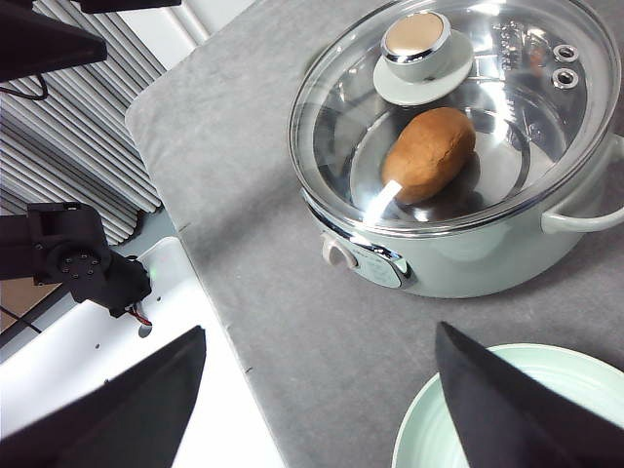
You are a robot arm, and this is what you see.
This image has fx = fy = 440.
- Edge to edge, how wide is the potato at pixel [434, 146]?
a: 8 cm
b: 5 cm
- a
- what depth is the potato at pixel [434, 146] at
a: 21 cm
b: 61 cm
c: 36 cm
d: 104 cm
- c
